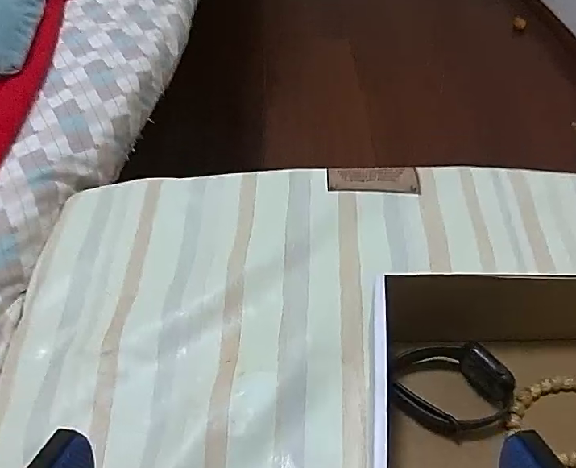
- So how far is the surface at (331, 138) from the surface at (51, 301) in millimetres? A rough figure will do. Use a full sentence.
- In the real scene, the surface at (331, 138) and the surface at (51, 301) are separated by 873 mm, point to point.
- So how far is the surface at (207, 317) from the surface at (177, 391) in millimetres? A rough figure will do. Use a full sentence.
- In the real scene, the surface at (207, 317) and the surface at (177, 391) are separated by 54 mm, point to point.
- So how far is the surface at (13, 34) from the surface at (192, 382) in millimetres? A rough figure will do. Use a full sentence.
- In the real scene, the surface at (13, 34) and the surface at (192, 382) are separated by 499 mm, point to point.
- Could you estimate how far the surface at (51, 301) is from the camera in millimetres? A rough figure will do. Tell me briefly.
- The depth of the surface at (51, 301) is 340 mm.
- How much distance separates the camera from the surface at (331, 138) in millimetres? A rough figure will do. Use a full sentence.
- The range from the camera to the surface at (331, 138) is 1123 mm.
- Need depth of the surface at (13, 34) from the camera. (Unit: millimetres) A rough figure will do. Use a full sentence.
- The estimated depth of the surface at (13, 34) from the camera is 512 mm.
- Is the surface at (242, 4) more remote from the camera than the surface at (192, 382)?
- Yes
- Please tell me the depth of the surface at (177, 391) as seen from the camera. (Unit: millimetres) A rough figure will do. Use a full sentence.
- From the lens, the surface at (177, 391) is about 286 mm away.
